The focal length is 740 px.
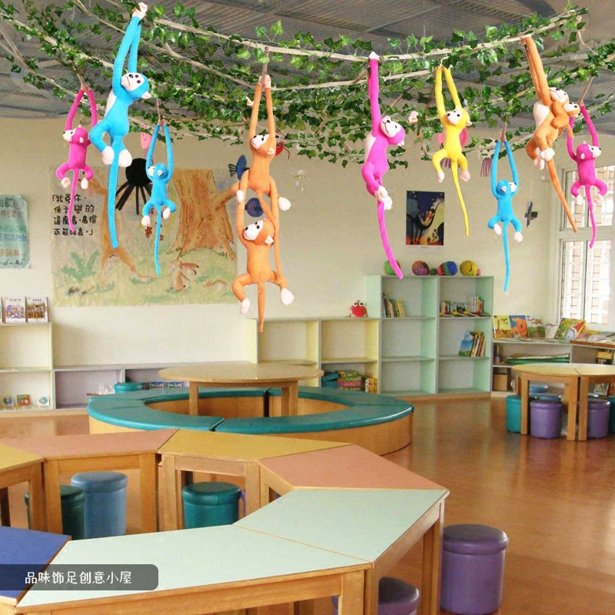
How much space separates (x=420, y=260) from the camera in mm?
10344

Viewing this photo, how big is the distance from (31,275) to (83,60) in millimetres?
6129

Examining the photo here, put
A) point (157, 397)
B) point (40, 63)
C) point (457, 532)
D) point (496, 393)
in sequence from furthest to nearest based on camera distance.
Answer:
point (496, 393) > point (157, 397) > point (40, 63) > point (457, 532)

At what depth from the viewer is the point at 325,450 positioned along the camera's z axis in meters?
3.79

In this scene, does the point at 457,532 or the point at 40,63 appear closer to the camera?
the point at 457,532

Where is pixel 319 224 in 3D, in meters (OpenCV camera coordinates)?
(0.16, -1.11, 9.91)

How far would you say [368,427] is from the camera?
6305mm

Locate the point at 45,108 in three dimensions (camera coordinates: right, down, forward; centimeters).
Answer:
(-291, -222, 824)

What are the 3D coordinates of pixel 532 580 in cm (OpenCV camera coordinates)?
(119, 144, 392)

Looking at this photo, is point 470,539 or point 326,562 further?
point 470,539

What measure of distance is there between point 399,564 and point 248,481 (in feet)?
3.57

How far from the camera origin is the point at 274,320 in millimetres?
9453

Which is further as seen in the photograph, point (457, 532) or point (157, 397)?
point (157, 397)

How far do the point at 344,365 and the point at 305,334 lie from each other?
0.71 meters

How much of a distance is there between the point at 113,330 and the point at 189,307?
979mm

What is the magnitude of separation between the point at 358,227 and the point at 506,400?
334cm

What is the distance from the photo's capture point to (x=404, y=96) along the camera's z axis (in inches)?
150

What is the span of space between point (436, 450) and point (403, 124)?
367 centimetres

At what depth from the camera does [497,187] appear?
2809 mm

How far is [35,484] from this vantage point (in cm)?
354

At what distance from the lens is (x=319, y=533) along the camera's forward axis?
254cm

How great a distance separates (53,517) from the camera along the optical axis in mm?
3602

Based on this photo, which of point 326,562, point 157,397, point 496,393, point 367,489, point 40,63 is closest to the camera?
point 326,562
